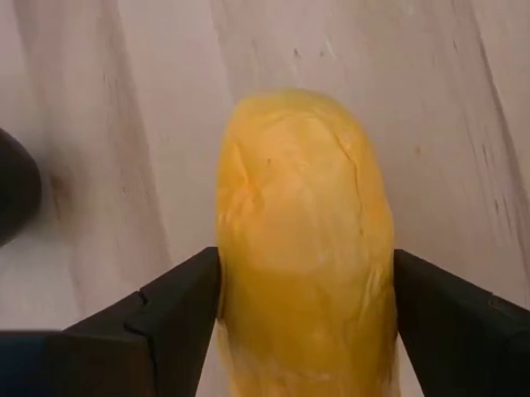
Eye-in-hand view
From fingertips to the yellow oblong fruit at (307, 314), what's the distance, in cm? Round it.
2 centimeters
